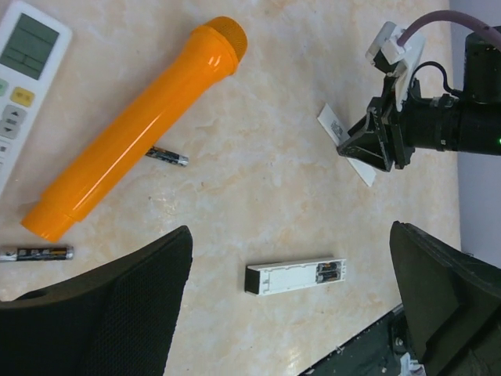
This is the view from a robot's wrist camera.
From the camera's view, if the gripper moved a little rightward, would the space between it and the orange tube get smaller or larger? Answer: larger
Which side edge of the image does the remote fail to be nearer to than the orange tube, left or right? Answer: right
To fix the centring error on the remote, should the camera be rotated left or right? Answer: left
